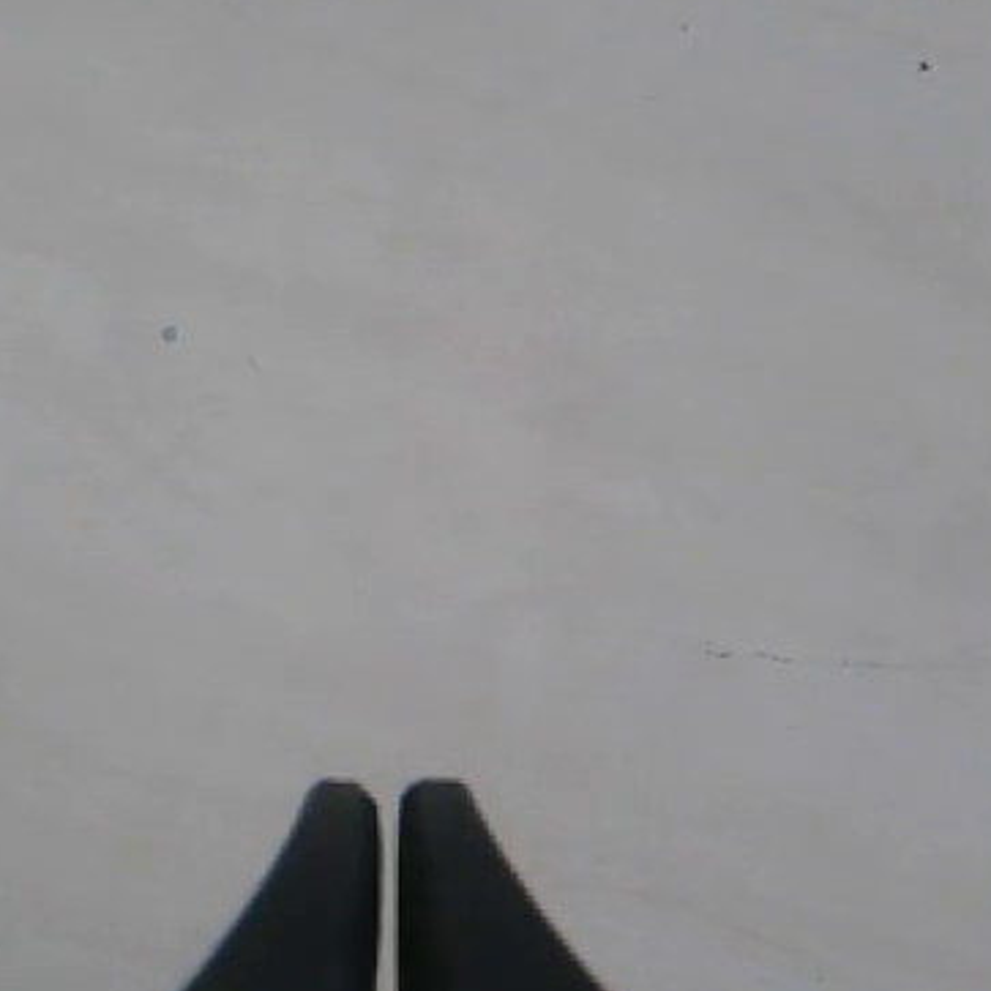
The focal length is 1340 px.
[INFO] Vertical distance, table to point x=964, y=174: 0.0 in
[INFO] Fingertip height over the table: 8.9 in
